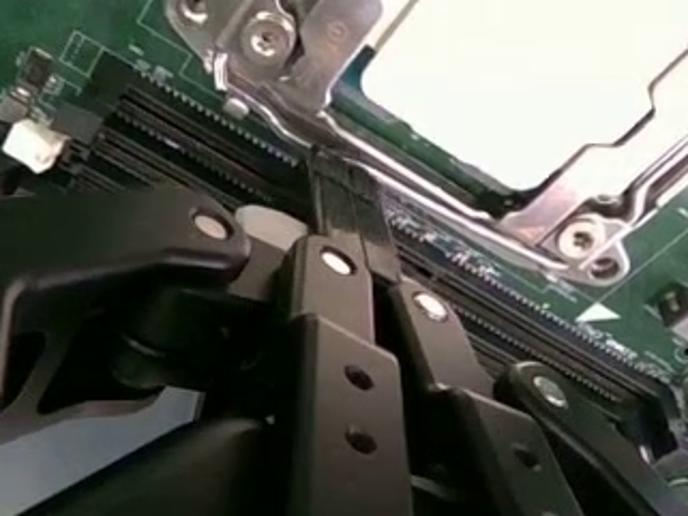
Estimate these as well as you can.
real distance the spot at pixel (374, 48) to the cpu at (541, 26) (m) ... 0.026
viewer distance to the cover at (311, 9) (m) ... 0.137
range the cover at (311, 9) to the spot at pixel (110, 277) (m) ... 0.063
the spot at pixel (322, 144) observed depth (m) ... 0.154
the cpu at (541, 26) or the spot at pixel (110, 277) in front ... spot at pixel (110, 277)
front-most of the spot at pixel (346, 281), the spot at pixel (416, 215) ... spot at pixel (346, 281)
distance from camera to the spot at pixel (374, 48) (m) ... 0.139
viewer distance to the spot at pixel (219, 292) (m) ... 0.110
